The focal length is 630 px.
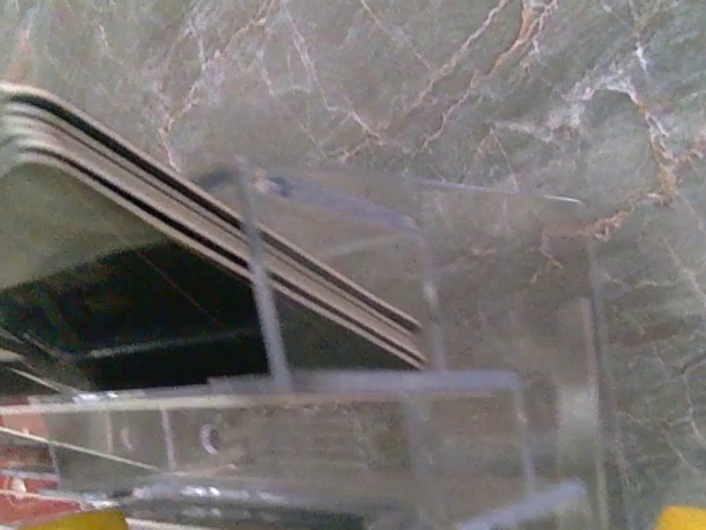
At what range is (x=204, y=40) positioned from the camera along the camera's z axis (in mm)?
216

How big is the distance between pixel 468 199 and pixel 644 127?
0.044m

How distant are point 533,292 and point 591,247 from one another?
0.056 ft

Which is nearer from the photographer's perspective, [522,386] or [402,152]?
[522,386]

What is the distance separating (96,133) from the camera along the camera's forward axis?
0.250 ft

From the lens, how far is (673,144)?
0.410 feet

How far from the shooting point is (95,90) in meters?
0.260

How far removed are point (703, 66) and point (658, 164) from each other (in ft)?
0.066

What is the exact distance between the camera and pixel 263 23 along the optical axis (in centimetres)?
19.8

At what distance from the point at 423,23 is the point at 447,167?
0.122 feet

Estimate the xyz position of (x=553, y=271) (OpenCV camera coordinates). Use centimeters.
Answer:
(4.6, 0.2, 14.2)

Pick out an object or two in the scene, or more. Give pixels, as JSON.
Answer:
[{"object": "clear stand", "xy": [349, 420]}]

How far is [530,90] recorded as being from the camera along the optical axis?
14.4cm

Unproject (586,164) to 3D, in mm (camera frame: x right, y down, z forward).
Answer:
(52, -22, 136)

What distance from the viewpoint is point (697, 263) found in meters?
0.123

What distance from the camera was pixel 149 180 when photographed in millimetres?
80

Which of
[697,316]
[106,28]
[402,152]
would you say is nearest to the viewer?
[697,316]

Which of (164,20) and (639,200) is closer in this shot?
(639,200)
